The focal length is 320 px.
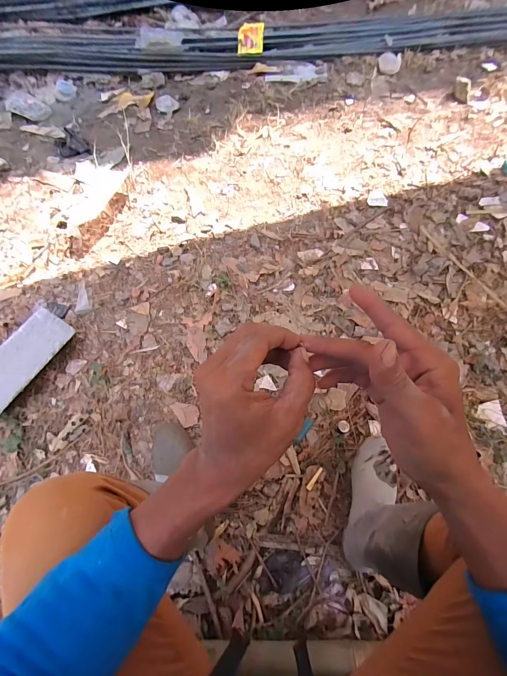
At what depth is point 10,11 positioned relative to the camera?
1.363 metres

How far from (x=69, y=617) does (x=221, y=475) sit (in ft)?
0.461

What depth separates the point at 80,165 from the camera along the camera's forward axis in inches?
42.66

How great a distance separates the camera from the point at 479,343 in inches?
33.27

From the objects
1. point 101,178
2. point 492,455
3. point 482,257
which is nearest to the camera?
point 492,455

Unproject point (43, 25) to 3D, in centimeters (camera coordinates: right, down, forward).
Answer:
(-89.9, -133.6, 135.8)

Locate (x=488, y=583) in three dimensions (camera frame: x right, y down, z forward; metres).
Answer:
(0.179, 0.187, 0.242)

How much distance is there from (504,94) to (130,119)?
1379mm

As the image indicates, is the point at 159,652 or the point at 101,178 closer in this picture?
the point at 159,652

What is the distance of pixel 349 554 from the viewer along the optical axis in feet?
2.064

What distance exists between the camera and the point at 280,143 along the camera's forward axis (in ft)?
3.649

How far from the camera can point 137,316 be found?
0.893m

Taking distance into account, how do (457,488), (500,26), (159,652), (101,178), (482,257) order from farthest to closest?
1. (500,26)
2. (101,178)
3. (482,257)
4. (159,652)
5. (457,488)

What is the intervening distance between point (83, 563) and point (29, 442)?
683mm

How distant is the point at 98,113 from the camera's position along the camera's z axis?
1204mm

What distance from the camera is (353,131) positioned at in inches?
44.36

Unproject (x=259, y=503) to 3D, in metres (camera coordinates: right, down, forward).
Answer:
(0.013, 0.376, 0.721)

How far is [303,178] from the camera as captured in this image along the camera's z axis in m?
1.058

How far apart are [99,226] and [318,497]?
3.272 feet

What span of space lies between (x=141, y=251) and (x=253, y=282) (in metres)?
0.363

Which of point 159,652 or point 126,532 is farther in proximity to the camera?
point 159,652

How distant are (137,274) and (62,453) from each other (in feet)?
1.683

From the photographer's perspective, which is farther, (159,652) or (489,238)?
(489,238)
